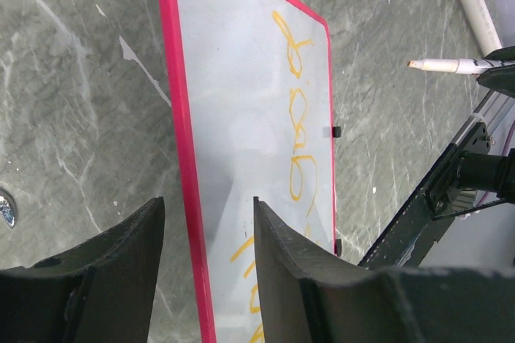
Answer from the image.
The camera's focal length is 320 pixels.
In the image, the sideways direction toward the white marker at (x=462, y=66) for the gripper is right.
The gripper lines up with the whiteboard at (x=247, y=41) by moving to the right.
